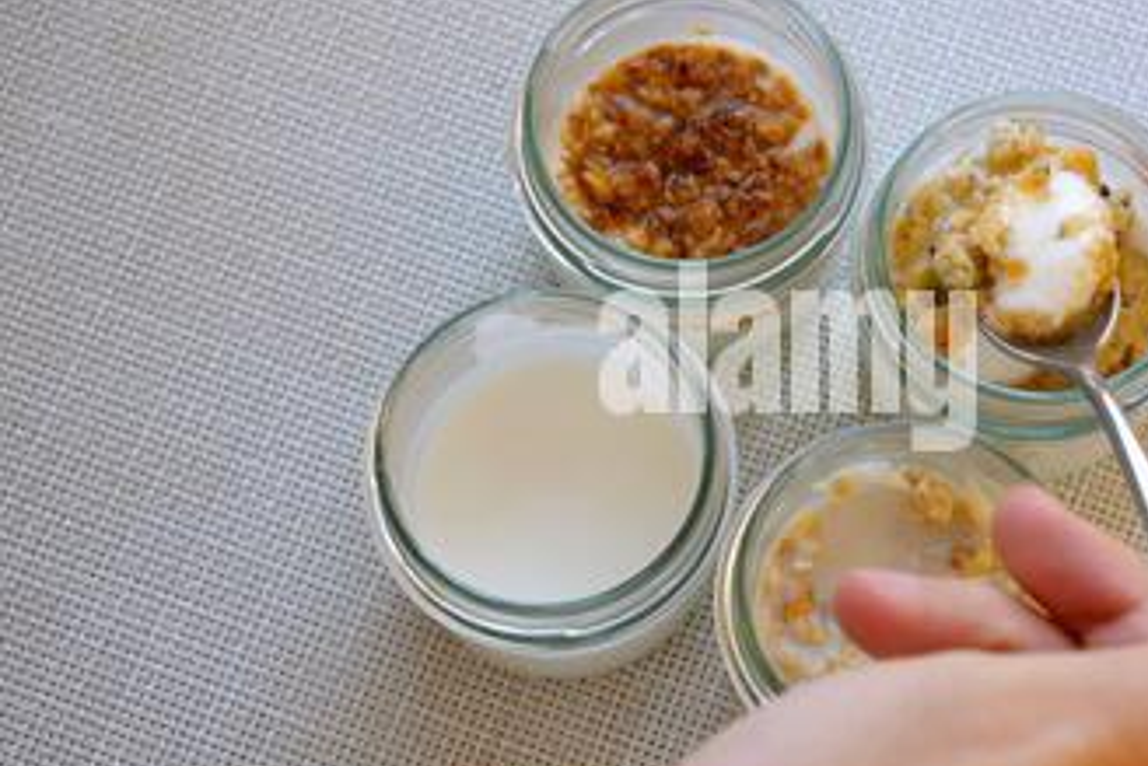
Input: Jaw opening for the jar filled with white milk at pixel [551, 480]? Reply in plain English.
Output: Best guess: 8.2 centimetres.
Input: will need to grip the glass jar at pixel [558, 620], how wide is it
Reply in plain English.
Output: Close to 7.9 centimetres.
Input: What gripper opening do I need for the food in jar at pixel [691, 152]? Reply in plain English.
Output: Looks like 6.0 centimetres.
